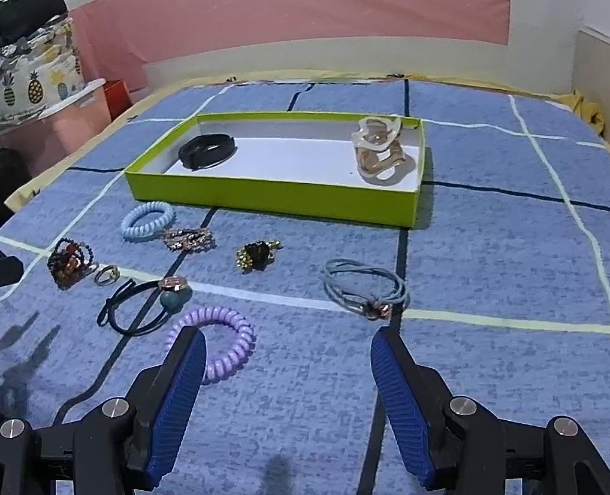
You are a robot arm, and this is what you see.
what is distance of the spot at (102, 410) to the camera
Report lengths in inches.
Its depth is about 2.7 inches.
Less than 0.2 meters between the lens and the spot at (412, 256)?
No
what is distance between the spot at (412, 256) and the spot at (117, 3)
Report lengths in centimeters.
Around 199.5 centimeters, point to point.
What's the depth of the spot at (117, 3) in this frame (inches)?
Roughly 55.4 inches.
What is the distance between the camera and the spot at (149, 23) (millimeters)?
That's 1468 millimeters.
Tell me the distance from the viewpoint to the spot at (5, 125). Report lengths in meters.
The depth is 1.128 meters.
